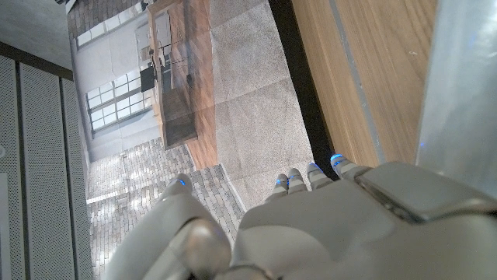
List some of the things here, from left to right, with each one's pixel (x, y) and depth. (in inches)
1. gray perforated panel: [71, 110]; 48.7 in
2. brown wooden panel: [192, 74]; 22.0 in
3. brown wooden panel: [342, 110]; 13.0 in
4. brown wooden panel: [389, 40]; 6.5 in

